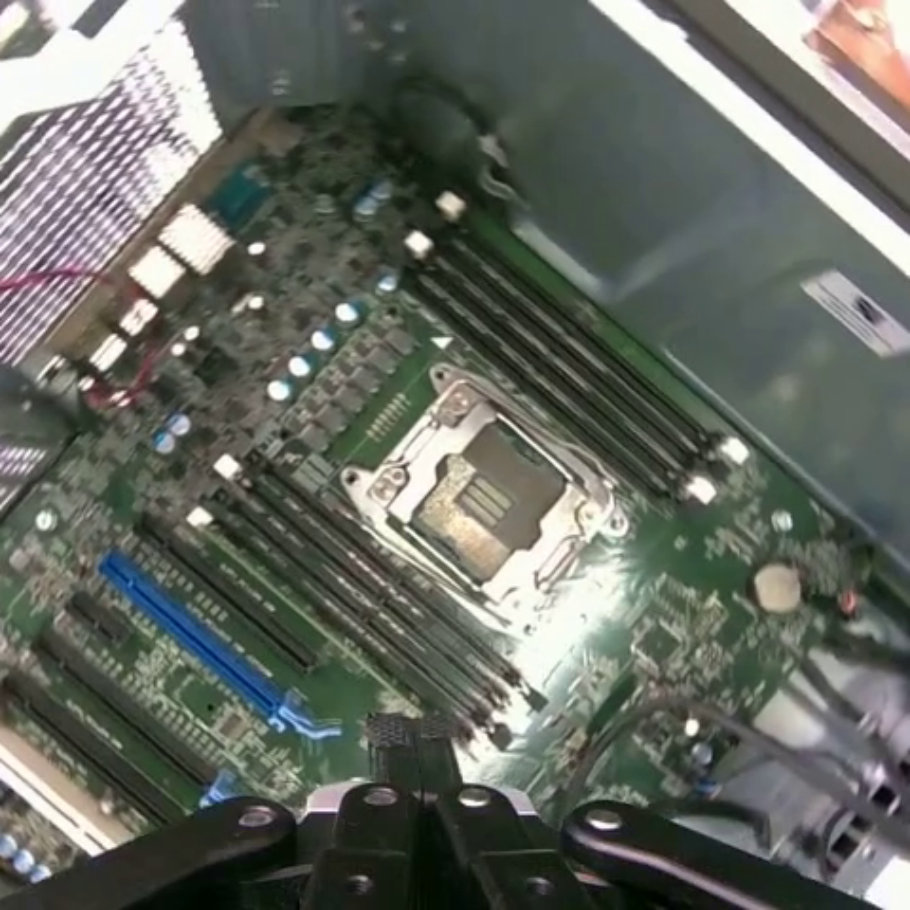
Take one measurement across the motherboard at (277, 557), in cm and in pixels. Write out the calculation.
Real size ≈ 26.1 cm
Edges: (53, 361), (555, 800)
Apparent size = √((555 − 53)² + (800 − 361)²) = 667 px
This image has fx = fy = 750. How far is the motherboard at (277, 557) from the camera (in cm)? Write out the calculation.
Depth = focal length × real size ÷ apparent size = 750 × 26.1 ÷ 667 = 29.3 cm
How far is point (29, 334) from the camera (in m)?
0.26
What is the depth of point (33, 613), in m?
0.30
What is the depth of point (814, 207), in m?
0.17
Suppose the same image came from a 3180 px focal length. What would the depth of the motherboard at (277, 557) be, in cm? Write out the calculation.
Depth = focal length × real size ÷ apparent size = 3180 × 26.1 ÷ 667 = 124.4 cm
